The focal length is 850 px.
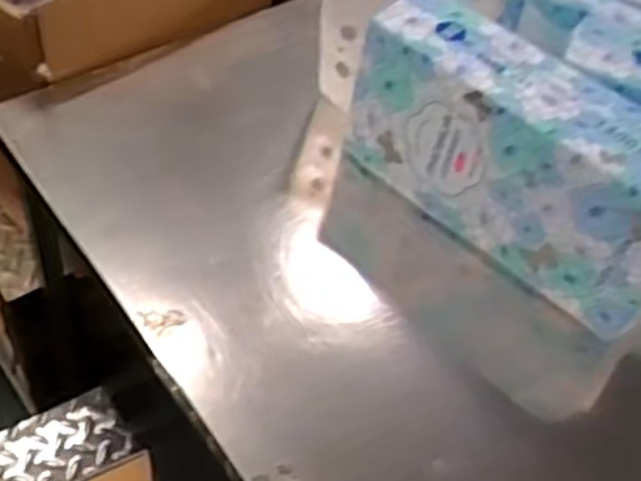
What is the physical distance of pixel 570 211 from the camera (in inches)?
29.86

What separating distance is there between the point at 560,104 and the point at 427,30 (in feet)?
0.449

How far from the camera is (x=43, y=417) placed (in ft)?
3.327

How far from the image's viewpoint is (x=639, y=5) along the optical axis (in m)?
0.874

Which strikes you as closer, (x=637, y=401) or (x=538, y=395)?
(x=538, y=395)

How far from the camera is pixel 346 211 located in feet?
3.137

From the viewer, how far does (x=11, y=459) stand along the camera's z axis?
96.9 cm

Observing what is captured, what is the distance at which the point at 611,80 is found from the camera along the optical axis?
0.788 m

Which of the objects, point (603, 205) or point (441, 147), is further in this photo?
point (441, 147)

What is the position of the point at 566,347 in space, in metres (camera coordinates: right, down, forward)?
(0.235, 0.107, 0.851)

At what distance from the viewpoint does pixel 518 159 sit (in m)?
0.777

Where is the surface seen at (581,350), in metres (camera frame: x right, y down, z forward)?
(0.246, 0.108, 0.843)

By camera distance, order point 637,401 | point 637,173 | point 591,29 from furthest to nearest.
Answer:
1. point 637,401
2. point 591,29
3. point 637,173

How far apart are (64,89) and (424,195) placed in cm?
41.8

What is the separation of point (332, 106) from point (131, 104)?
0.230 m

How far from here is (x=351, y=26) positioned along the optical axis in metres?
0.878

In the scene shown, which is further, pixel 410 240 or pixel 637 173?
pixel 410 240

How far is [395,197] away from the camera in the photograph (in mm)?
907

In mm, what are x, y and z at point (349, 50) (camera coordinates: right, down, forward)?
(25, -187, 900)

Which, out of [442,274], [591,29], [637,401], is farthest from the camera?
[637,401]

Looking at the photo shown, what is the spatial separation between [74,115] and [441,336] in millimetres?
484

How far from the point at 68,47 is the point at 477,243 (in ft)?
1.809

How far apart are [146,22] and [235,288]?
0.348 meters
